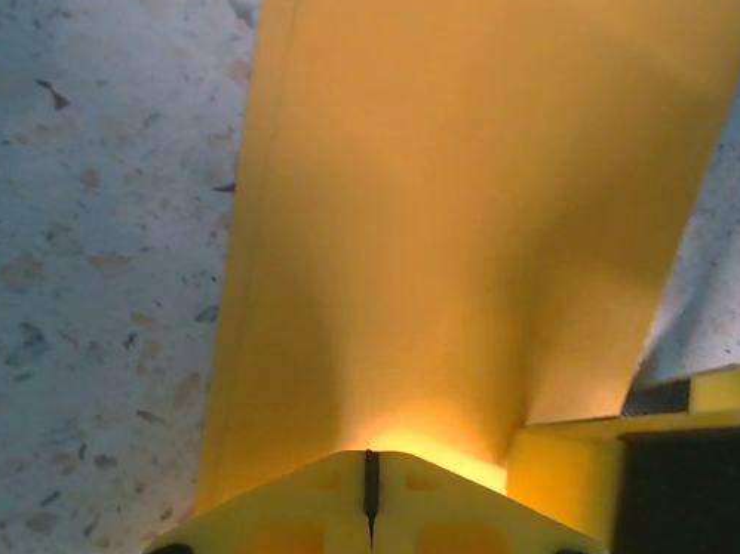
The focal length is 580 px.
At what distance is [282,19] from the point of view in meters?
0.069

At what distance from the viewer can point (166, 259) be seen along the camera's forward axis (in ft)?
0.232

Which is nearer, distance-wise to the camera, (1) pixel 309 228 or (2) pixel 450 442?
(1) pixel 309 228

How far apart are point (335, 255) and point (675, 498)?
0.192ft

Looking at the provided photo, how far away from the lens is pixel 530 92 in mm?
99

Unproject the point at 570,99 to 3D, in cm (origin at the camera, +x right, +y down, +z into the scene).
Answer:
(3.7, -3.3, 10.6)

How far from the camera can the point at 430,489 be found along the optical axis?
77mm

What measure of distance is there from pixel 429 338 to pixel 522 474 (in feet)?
0.121

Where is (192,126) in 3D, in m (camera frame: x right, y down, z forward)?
(-0.021, -0.018, 0.067)

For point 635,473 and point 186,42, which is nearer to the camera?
point 186,42

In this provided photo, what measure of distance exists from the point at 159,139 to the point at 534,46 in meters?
0.064

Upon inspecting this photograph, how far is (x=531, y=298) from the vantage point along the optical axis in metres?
0.118

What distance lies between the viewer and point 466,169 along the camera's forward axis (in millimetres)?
96

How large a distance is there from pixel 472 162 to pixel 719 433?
0.053 meters

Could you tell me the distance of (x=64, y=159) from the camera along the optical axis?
0.197 ft

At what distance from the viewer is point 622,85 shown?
11.4cm

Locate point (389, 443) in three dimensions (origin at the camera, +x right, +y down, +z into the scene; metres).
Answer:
(0.004, 0.031, 0.106)

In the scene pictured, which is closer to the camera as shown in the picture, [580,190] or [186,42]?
[186,42]

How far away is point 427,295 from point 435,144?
0.085ft

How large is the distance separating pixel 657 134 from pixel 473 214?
5.8 cm

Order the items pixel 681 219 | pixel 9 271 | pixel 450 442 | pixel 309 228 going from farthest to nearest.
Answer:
pixel 681 219
pixel 450 442
pixel 309 228
pixel 9 271

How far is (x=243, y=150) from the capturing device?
72 millimetres

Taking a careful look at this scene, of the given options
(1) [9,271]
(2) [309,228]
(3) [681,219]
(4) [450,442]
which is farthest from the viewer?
(3) [681,219]
